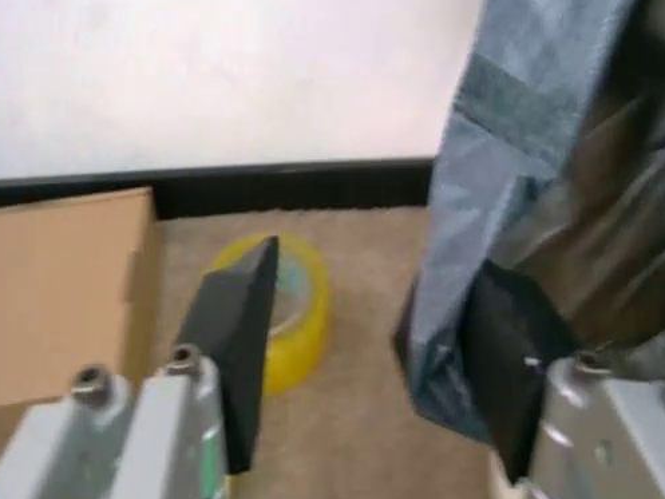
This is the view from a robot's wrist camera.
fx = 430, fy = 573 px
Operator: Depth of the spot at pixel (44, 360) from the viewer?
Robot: ~33.2 cm.
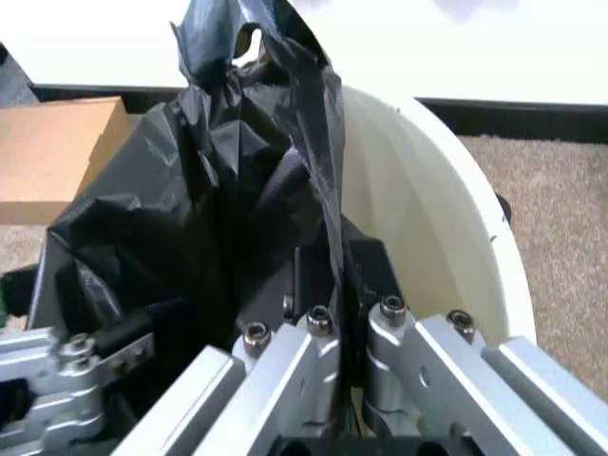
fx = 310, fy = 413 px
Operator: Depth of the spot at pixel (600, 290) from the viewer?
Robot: ~37.1 cm.
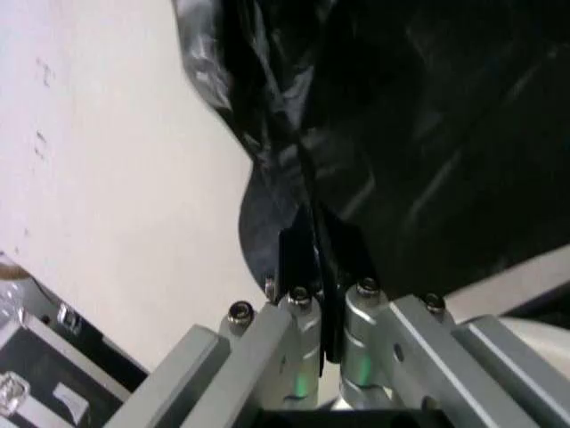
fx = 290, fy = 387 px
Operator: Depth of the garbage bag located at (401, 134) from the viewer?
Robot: ~25.7 cm.
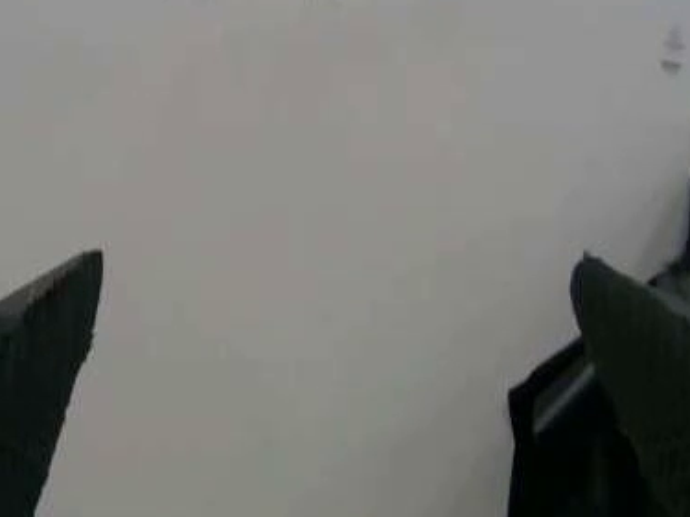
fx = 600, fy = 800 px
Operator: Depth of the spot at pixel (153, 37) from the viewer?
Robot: ~45.6 cm.
